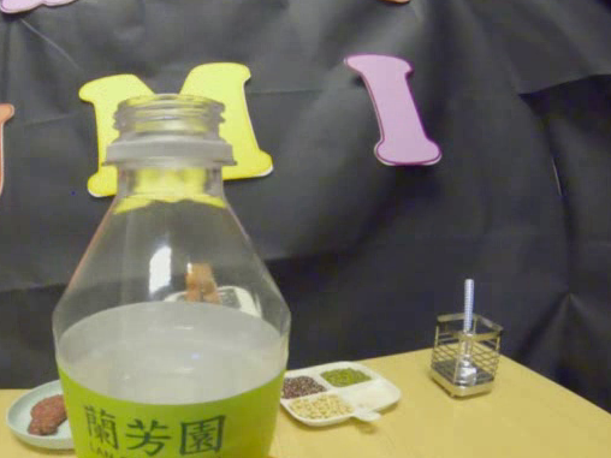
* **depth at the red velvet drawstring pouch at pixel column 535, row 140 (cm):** not in view
